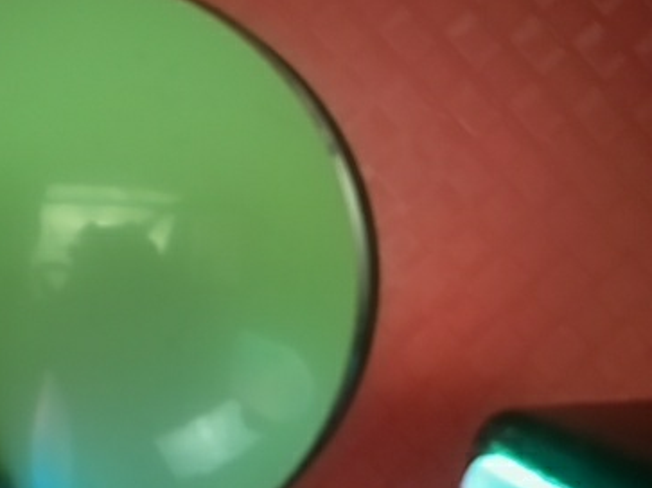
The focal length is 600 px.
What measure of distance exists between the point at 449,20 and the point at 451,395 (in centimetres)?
6.3

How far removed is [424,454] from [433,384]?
0.012 meters

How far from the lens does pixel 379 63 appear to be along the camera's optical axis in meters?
0.101

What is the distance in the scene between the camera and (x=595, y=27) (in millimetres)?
110

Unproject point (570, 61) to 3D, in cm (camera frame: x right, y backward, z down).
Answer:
(4.2, -10.8, -3.2)

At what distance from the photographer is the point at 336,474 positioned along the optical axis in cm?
9.6

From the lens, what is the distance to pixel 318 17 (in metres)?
0.099

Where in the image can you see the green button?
[54, 273]

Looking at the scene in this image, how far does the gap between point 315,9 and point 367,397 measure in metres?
0.064

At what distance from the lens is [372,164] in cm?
10.0

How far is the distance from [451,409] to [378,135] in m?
0.047

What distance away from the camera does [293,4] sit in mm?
98

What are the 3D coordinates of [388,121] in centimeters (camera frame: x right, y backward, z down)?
(1.0, -10.1, -2.0)

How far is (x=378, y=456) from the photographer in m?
0.097

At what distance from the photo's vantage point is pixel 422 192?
101 mm
